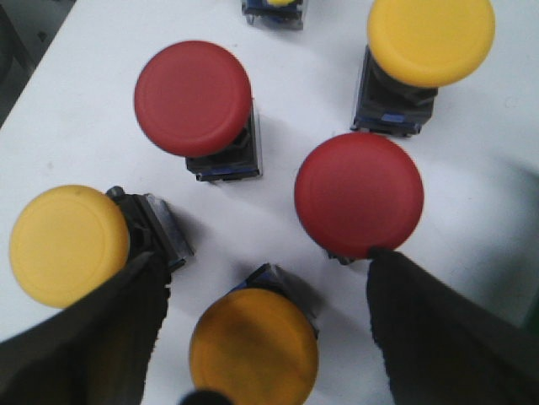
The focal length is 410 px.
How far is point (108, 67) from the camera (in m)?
0.217
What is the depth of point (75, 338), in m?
0.070
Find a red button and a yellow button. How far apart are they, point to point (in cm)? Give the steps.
Red button: pixel (194, 101), depth ≈ 13.1 cm
Yellow button: pixel (70, 236), depth ≈ 12.9 cm
Gap in the image plane ≈ 5.7 cm
Depth gap = 13.1 - 12.9 = 0.2 cm
Total distance = √(gap in the image plane² + depth gap²) = √(5.7² + 0.2²) = 5.7 cm
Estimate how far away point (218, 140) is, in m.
0.130
